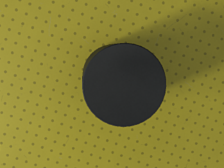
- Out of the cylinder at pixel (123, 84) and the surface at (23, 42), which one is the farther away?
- The surface at (23, 42).
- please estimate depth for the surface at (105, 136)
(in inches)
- The depth is 9.9in.
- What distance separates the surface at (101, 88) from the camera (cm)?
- That's 17.7cm.
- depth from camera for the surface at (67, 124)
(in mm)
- Looks like 246mm.
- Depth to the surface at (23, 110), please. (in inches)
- About 9.5in.
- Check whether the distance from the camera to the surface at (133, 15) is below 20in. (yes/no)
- Yes
